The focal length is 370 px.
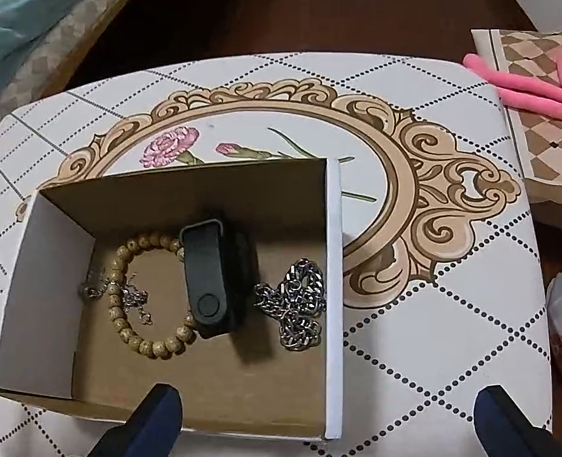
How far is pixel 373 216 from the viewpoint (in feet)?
0.76

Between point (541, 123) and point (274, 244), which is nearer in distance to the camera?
point (274, 244)

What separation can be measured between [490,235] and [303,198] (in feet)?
0.40

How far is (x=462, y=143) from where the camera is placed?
249 millimetres

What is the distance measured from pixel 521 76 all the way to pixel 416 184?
21.36 inches

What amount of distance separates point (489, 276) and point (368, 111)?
151 millimetres

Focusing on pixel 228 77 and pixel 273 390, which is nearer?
pixel 273 390

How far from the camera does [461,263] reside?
0.21 meters

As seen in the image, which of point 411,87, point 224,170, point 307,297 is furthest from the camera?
point 411,87

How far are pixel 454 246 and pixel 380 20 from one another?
3.705ft

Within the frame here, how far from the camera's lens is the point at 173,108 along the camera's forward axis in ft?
1.01

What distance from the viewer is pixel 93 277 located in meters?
0.24

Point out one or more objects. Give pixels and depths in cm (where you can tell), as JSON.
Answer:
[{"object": "open cardboard box", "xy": [27, 291], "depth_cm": 18.1}, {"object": "heavy silver chain", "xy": [297, 306]}, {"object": "patterned tabletop", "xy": [451, 388], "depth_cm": 17.5}, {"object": "black wristband", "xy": [209, 284], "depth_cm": 16.8}, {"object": "wooden bead bracelet", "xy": [130, 336]}, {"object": "thin silver chain", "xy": [130, 297]}]

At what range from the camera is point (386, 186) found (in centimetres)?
24.0

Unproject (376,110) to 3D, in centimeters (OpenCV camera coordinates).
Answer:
(7.1, -9.3, 27.3)

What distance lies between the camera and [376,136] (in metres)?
0.26

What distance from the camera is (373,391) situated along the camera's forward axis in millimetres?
183

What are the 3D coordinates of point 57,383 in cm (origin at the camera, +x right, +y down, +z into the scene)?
(-14.7, 9.1, 19.3)
